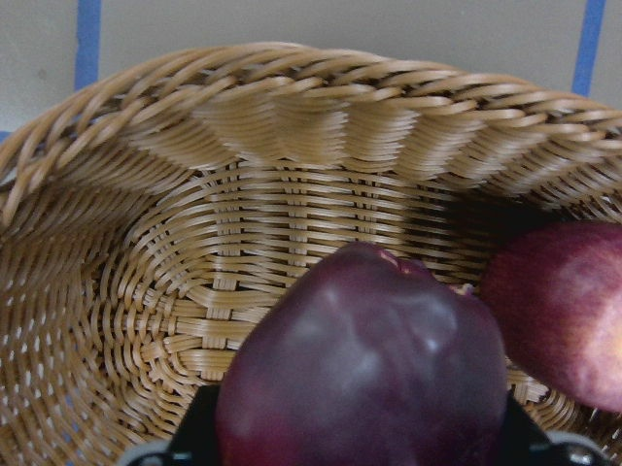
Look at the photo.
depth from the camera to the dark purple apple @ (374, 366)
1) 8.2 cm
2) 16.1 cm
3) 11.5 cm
3
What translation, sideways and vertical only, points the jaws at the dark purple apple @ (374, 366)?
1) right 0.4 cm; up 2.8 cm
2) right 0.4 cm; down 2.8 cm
1
